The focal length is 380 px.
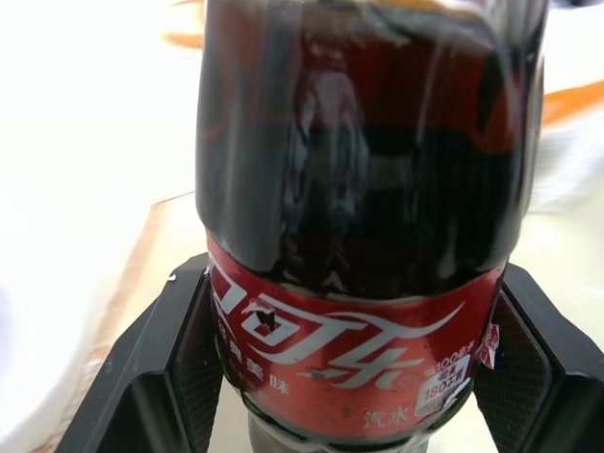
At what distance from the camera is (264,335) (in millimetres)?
59

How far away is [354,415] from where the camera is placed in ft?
0.196

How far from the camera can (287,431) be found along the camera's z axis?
0.216 feet

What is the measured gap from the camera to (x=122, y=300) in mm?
179

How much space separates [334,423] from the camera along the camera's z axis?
6.1 centimetres

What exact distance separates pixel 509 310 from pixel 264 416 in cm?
4.8

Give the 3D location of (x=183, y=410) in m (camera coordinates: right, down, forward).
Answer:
(-0.019, 0.030, 0.061)

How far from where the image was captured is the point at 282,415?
0.212ft

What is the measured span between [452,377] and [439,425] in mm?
12

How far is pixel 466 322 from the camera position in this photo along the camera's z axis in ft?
0.197

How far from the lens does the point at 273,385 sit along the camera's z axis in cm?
6.2

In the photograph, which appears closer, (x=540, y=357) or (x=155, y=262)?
(x=540, y=357)

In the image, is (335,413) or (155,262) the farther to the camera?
(155,262)

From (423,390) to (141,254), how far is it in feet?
0.576

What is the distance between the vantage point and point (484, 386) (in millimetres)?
74

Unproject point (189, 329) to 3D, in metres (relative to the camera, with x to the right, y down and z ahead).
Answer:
(-0.019, 0.017, 0.064)

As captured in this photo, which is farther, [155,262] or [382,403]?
[155,262]

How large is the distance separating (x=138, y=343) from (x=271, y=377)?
0.022m

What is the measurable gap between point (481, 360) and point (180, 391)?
5.5 cm

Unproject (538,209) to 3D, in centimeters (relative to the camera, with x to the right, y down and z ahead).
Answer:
(14.7, -1.1, 23.5)
